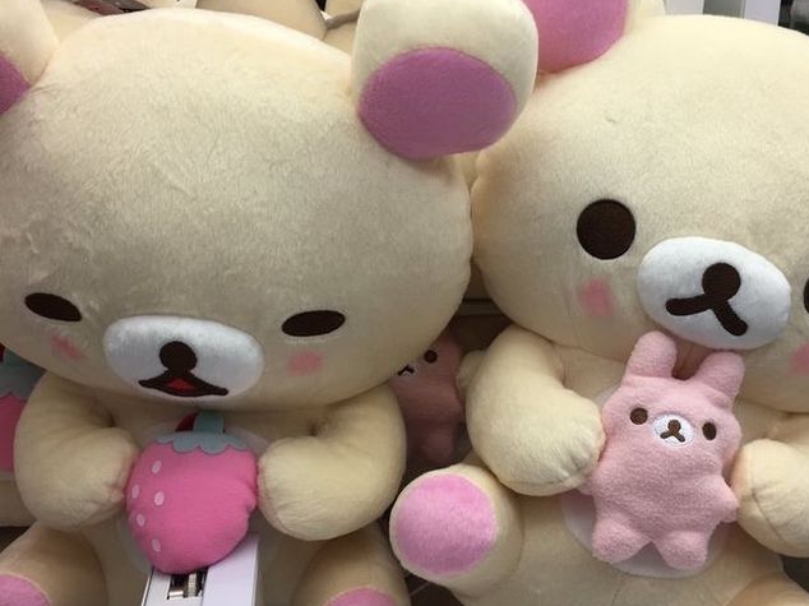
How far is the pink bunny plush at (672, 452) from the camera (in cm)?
72.5
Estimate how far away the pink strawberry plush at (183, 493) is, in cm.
73.8
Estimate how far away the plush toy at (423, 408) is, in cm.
94.9
